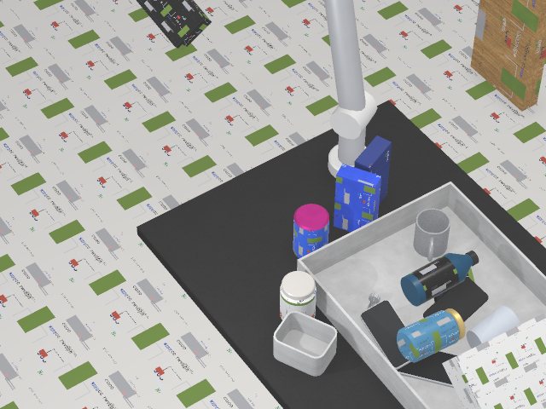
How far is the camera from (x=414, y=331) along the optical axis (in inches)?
118.33

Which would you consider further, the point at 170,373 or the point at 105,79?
the point at 105,79

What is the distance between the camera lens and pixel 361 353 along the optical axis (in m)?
3.09

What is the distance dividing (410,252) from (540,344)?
409 millimetres

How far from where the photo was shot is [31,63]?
14.993ft

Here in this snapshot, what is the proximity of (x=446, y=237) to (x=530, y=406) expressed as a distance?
0.46 meters

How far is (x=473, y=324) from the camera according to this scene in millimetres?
3156

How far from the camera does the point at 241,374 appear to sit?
382.9 centimetres

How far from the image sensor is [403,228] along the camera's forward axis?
332.6 centimetres

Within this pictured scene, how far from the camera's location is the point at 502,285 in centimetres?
322.3

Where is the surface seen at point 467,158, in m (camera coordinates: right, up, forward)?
(0.545, 0.128, 4.323)

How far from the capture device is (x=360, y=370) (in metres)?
3.08

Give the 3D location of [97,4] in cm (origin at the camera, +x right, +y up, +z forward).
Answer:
(-54.0, 61.6, 474.6)

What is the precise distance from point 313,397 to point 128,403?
2.816 ft

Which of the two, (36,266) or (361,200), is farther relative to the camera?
(36,266)

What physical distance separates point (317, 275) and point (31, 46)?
67.78 inches

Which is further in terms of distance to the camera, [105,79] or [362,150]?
[105,79]

